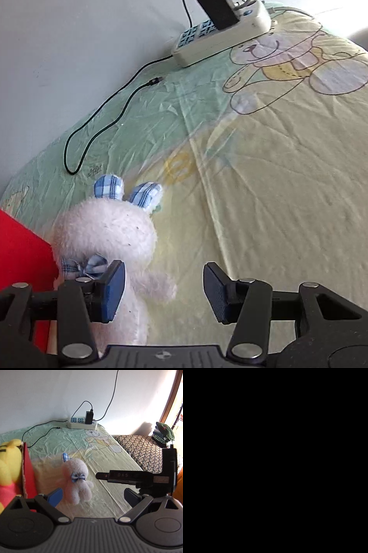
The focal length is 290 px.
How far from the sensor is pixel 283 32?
343 mm

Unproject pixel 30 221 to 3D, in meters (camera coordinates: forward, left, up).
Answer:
(0.430, 0.254, -0.060)

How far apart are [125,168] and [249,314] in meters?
0.294

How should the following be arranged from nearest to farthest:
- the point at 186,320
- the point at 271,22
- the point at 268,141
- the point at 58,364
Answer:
the point at 58,364 < the point at 186,320 < the point at 268,141 < the point at 271,22

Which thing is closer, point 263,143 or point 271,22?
point 263,143

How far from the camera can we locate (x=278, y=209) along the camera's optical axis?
193 millimetres

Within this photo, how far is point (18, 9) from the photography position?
1.384 ft

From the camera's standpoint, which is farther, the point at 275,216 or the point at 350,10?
the point at 350,10

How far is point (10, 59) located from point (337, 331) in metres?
0.661

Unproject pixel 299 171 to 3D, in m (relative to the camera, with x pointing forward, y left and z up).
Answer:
(0.202, -0.085, 0.010)

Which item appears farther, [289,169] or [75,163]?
[75,163]

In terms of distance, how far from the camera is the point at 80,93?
1.868 ft

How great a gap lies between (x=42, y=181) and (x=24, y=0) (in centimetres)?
36.9

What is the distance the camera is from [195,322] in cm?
17.2

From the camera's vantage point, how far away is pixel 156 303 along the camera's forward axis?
19.9 cm

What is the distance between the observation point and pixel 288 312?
0.085 m

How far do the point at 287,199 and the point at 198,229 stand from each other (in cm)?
7.3

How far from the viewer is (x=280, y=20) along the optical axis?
0.369 m

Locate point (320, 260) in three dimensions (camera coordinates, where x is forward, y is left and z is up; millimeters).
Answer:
(153, -81, -44)

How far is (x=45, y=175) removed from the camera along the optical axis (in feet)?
1.702

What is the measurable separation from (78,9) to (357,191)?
0.537 m

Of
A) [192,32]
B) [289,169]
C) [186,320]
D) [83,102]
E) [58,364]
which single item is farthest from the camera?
[83,102]

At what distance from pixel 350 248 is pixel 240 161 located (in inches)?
4.84
